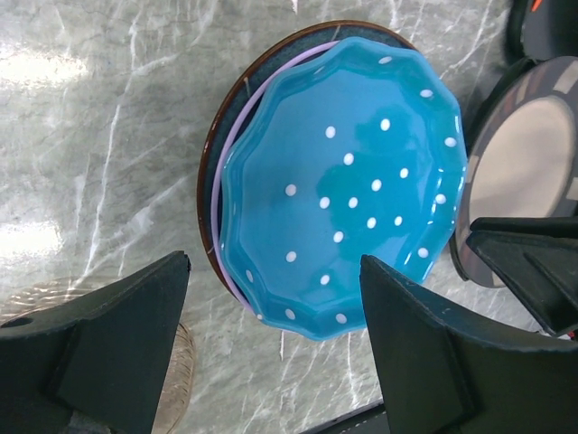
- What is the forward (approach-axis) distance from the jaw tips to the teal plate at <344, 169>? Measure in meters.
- ~0.094 meters.
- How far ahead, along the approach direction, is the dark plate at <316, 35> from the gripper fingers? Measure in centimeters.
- ~12.6 centimeters.
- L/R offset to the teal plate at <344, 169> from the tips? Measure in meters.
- Right: 0.042 meters.
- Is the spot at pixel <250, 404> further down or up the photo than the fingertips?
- Down.
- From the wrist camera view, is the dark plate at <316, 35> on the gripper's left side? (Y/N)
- N.
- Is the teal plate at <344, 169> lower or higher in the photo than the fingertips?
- Higher.
